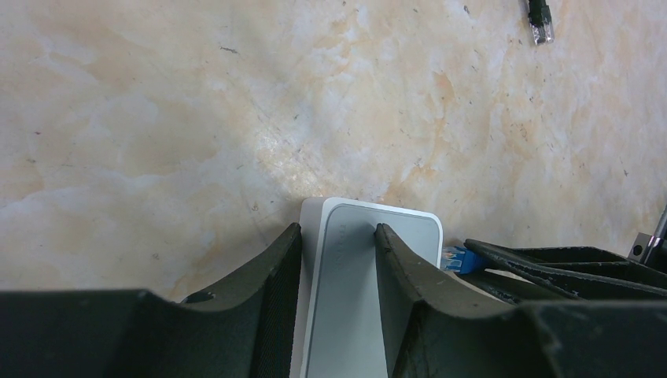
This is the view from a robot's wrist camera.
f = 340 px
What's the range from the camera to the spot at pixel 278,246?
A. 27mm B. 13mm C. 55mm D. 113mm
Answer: D. 113mm
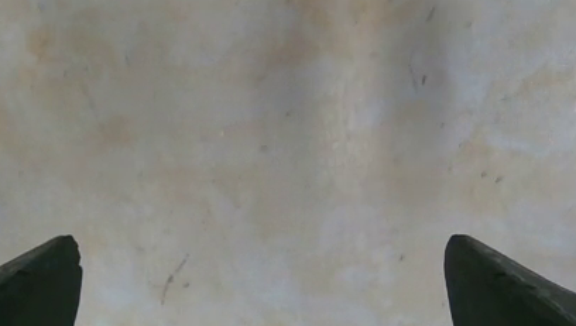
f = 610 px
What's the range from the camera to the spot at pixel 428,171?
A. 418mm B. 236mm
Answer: B. 236mm
